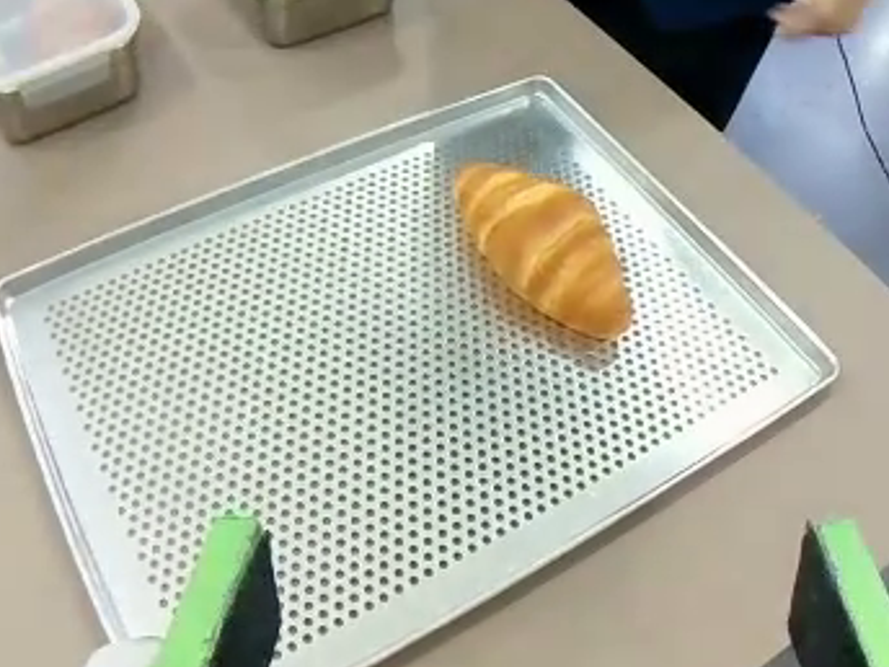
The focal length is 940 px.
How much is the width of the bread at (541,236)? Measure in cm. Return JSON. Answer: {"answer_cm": 6.3}
